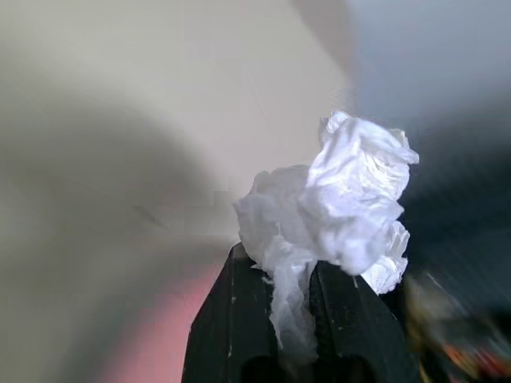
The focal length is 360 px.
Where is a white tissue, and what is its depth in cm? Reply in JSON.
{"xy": [331, 210], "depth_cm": 7.7}
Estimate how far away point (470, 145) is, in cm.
87.1
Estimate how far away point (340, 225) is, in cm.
7.5
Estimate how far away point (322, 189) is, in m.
0.081
